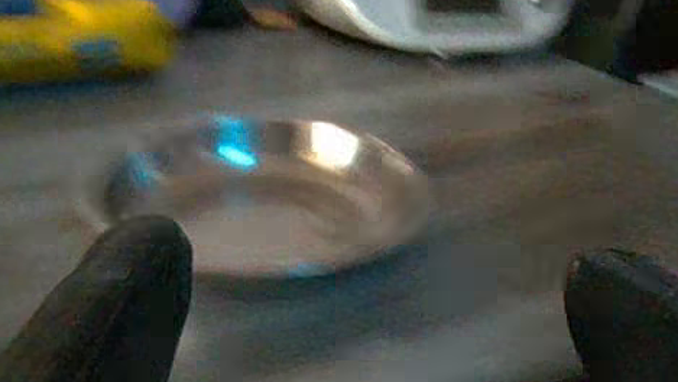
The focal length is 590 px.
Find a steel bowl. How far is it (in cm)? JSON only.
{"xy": [275, 198], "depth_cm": 30.0}
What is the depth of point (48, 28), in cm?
41.7
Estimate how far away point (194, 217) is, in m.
0.283
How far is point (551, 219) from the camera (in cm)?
30.6
